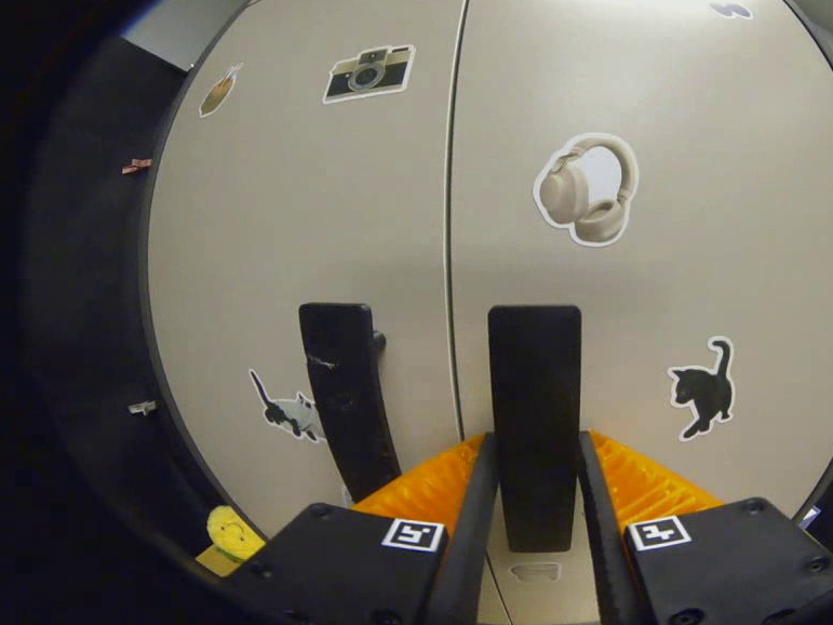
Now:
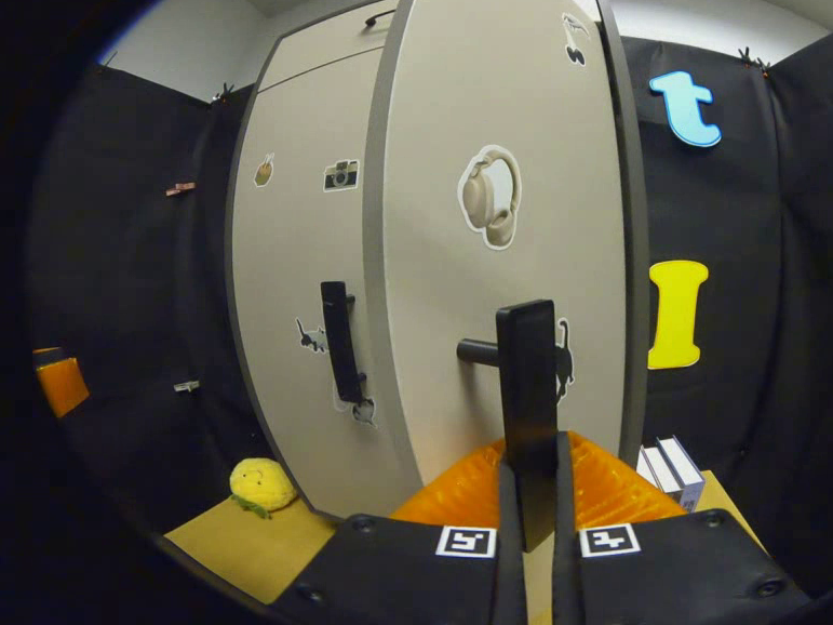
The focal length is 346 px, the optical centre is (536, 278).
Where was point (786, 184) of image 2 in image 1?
hidden
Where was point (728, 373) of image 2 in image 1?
hidden
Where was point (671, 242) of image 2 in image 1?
hidden
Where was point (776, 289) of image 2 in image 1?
hidden
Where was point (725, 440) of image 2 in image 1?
hidden
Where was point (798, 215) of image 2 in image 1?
hidden
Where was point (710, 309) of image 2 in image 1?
hidden
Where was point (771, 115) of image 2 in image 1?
hidden
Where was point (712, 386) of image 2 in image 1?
hidden
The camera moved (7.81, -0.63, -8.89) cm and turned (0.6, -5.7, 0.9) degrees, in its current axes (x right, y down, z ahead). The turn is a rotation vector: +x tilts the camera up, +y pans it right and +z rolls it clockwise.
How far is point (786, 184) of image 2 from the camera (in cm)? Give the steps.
In image 1: hidden, so can't triangulate
Depth ≈ 74.4 cm
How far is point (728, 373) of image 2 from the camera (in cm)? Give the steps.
In image 1: hidden, so can't triangulate
Depth ≈ 76.9 cm
